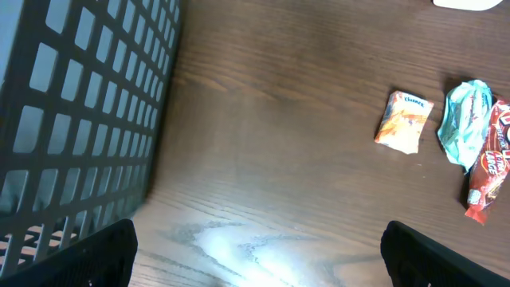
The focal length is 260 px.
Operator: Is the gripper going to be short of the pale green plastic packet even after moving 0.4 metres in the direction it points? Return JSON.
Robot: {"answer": false}
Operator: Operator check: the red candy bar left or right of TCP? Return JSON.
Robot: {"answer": "right"}
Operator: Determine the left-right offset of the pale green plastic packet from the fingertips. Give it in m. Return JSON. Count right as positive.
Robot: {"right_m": 0.264}
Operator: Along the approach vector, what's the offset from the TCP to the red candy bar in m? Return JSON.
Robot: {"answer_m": 0.219}
